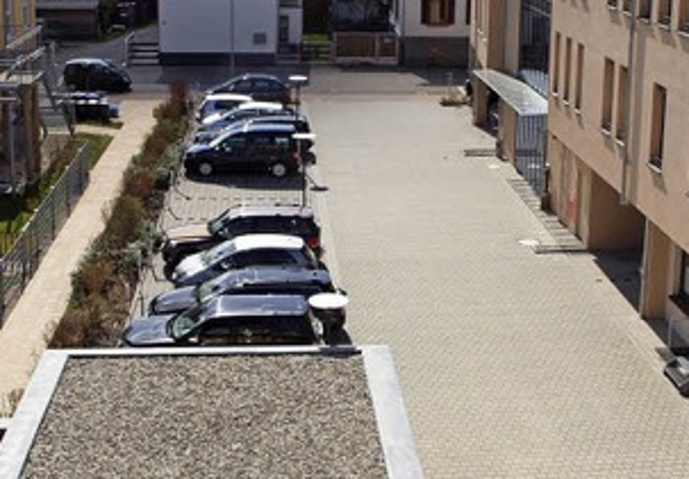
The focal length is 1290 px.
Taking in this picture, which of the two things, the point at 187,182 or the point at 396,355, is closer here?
the point at 396,355

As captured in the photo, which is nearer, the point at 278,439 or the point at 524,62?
the point at 278,439

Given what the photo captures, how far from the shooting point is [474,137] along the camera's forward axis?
4056 cm

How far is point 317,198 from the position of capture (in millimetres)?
32894

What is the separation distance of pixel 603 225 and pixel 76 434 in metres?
17.0

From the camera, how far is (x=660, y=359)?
21.9m

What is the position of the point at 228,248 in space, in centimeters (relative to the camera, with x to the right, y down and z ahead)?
(-221, 16, 2481)

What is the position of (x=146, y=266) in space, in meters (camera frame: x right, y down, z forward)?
(-4.03, 0.54, 26.63)

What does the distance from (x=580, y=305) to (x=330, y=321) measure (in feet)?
18.2

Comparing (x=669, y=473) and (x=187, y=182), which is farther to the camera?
(x=187, y=182)

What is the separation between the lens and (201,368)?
15276mm

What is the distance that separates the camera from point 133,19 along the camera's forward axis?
207 feet

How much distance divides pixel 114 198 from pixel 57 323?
33.9 feet

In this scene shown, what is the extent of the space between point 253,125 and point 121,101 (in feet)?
39.0

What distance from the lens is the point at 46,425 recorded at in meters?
13.7

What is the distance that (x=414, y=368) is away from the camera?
21410 mm

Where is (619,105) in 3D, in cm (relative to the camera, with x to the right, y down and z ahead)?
(525, -255, 2428)

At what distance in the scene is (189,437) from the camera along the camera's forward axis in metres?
13.4

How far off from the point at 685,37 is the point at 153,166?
16.7m

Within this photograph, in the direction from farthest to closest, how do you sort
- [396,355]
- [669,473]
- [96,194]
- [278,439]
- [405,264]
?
[96,194], [405,264], [396,355], [669,473], [278,439]

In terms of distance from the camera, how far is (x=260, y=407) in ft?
46.3

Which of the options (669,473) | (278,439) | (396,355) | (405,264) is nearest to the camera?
(278,439)

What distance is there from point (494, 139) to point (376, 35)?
16.5 m
